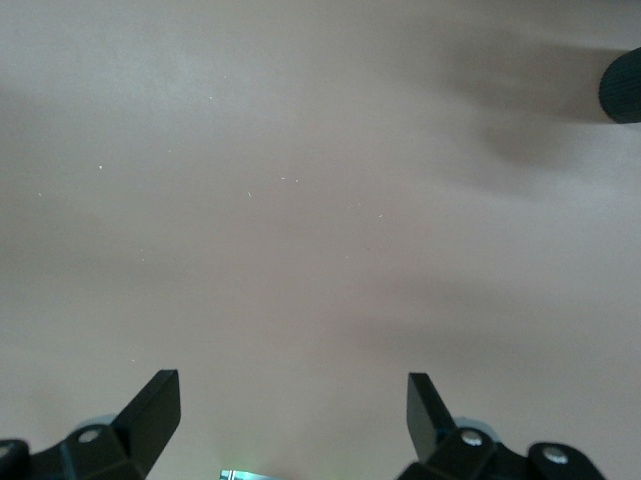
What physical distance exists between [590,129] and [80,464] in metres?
0.658

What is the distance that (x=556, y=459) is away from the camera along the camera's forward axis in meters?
0.093

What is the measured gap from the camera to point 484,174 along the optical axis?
1.820 feet

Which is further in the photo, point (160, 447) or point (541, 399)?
point (541, 399)

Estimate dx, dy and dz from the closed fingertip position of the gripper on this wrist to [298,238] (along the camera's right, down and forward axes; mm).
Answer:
(-25, -64, 413)

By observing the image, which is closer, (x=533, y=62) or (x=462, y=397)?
(x=533, y=62)

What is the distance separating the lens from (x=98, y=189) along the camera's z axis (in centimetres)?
56.4

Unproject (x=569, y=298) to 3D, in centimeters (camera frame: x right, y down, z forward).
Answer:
(37.9, 8.8, 59.2)

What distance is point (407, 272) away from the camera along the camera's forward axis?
58.6 cm

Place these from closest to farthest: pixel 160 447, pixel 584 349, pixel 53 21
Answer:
pixel 160 447, pixel 53 21, pixel 584 349

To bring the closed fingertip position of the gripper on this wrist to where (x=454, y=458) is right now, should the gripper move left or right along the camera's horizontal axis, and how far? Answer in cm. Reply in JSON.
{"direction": "right", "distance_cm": 4.4}

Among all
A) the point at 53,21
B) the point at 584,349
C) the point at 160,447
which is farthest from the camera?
the point at 584,349

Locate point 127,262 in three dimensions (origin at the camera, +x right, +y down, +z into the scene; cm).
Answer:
(-29.7, 3.2, 58.7)

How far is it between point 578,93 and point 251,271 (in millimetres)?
527

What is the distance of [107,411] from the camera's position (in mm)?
641

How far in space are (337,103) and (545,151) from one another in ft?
0.996

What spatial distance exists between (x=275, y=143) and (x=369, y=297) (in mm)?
267

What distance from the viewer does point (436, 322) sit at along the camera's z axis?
602 millimetres

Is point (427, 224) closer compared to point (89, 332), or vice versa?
point (427, 224)

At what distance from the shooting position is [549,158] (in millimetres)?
549

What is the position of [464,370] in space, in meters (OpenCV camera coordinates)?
(0.226, 0.207, 0.618)

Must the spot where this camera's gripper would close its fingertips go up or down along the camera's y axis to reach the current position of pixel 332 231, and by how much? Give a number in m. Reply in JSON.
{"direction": "up", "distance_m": 0.075}

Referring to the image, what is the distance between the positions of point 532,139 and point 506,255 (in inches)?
6.71

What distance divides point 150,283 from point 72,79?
1.009 feet

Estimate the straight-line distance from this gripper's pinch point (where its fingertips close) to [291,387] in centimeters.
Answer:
49.9

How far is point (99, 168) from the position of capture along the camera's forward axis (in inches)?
21.96

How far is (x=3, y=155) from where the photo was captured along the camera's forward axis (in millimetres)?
555
